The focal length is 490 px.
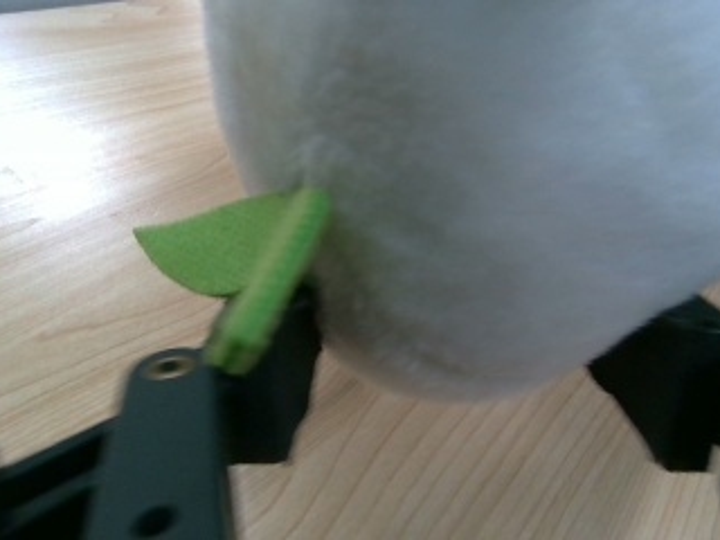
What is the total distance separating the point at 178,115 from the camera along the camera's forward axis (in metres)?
0.28

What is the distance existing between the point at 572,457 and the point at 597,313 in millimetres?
130

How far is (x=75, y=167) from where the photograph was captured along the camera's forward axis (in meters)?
0.24

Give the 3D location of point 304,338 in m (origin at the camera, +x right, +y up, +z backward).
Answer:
(-0.010, -0.012, -0.088)

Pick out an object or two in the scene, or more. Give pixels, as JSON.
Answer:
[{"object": "green felt leaf", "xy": [221, 244]}]

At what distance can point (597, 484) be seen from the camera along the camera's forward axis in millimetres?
171

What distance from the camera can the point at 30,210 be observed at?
21.9cm

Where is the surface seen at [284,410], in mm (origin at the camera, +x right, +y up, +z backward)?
(-12, -23, -80)

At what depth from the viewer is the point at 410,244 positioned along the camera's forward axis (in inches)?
2.95

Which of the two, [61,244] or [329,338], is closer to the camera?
[329,338]

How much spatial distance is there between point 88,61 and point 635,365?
337 mm

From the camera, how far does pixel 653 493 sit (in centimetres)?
17.2

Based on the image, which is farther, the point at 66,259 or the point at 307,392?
the point at 66,259

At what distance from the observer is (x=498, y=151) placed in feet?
0.20

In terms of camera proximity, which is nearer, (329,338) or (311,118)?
(311,118)

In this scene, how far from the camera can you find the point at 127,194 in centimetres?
23.4

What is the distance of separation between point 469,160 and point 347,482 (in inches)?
5.12
